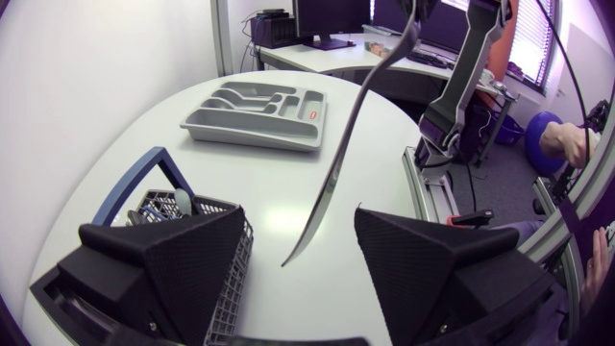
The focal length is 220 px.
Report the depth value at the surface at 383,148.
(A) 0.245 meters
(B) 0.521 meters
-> (B) 0.521 meters
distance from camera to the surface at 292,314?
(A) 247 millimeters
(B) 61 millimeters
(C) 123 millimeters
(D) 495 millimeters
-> (A) 247 millimeters
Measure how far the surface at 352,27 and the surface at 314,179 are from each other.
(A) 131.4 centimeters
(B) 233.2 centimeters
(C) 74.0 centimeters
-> (A) 131.4 centimeters
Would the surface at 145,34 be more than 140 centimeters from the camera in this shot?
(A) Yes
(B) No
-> (B) No
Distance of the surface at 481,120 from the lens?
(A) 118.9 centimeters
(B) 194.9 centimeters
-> (A) 118.9 centimeters
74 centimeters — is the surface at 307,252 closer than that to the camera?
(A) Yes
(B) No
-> (A) Yes
